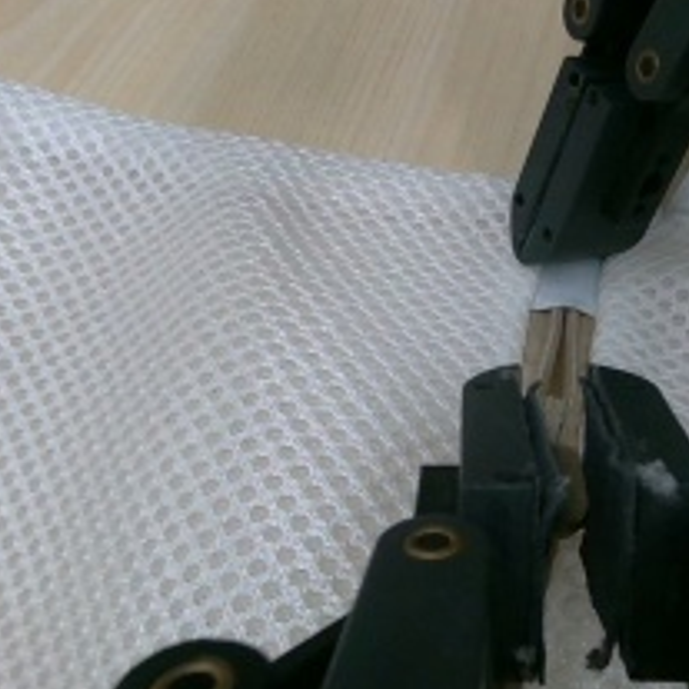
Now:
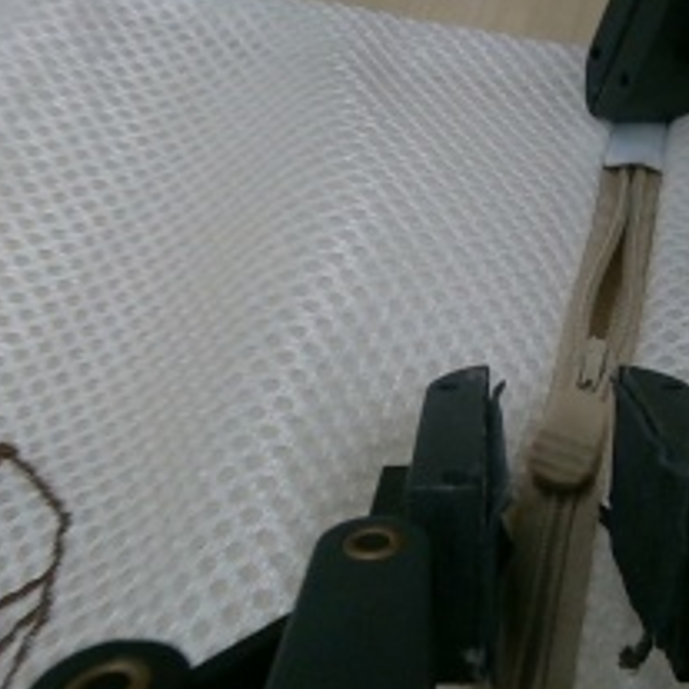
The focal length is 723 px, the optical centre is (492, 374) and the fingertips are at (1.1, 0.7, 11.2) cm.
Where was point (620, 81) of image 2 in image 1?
[544, 235]
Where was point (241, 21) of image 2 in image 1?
[150, 159]
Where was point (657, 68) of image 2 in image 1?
[583, 222]
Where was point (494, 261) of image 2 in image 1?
[411, 408]
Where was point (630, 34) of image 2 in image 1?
[552, 188]
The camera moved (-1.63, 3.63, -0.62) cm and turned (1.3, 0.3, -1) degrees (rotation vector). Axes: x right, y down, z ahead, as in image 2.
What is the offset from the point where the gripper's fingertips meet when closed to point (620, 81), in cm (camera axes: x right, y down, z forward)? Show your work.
Same point in image 1: (544, 235)
Lens distortion: small
With the camera's turn undone = (544, 235) rotated by (-1.3, -0.3, 1) degrees = (542, 253)
Disparity in y = 253 − 81 = 172 px
Pixels from centre = 253 − 374 = -121 px
Depth = (focal length × move down − pixels from centre × move ahead) / disparity = (723 × 3.63 − (-121) × (-0.62)) / 172 = (2624.49 − 75.02) / 172 = 2549.47 / 172 = 14.8 cm
Right of the camera = (x − centre x) × depth / focal length = (620 − 492) × 14.8 / 723 = 2.6 cm
Down from the camera = (y − centre y) × depth / focal length = (81 − 374) × 14.8 / 723 = -6.0 cm
Offset = (right, down, depth) − fingertips = (2.6, -6.0, 14.8) − (1.1, 0.7, 11.2) = (1.5, -6.7, 3.6) cm
Between the fingers? no
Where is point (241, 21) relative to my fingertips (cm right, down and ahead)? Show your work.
Same point in image 1: (150, 159)
Lens distortion: small
With the camera's turn undone = (150, 159) rotated by (-1.3, -0.3, 1) degrees = (151, 170)
Disparity in y = 170 − 21 = 149 px
Pixels from centre = 170 − 374 = -204 px
Depth = (focal length × move down − pixels from centre × move ahead) / disparity = (723 × 3.63 − (-204) × (-0.62)) / 149 = (2624.49 − 126.48) / 149 = 2498.01 / 149 = 16.8 cm
Right of the camera = (x − centre x) × depth / focal length = (241 − 492) × 16.8 / 723 = -5.8 cm
Down from the camera = (y − centre y) × depth / focal length = (21 − 374) × 16.8 / 723 = -8.2 cm
Offset = (right, down, depth) − fingertips = (-5.8, -8.2, 16.8) − (1.1, 0.7, 11.2) = (-6.9, -8.9, 5.6) cm
Between the fingers? no
